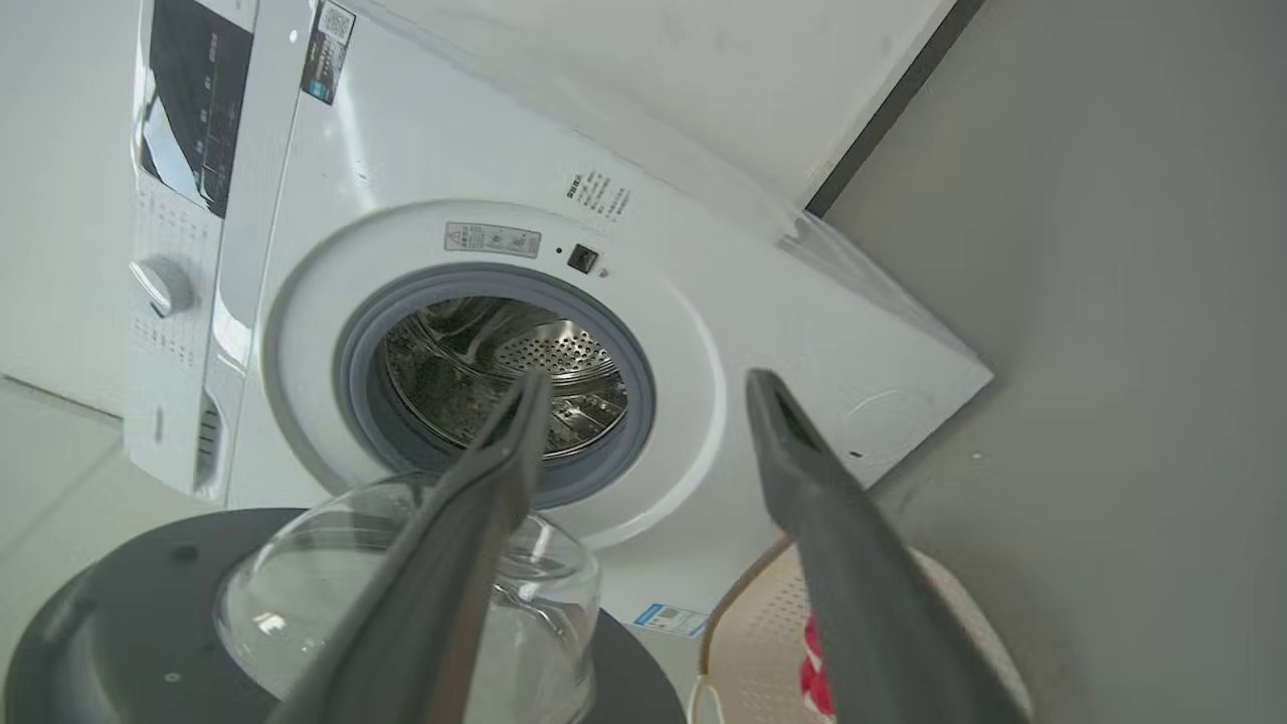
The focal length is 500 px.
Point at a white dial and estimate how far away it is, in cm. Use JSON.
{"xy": [158, 275], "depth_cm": 43.9}
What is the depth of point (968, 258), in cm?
66.5
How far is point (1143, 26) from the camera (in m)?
0.547
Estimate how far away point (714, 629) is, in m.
0.606
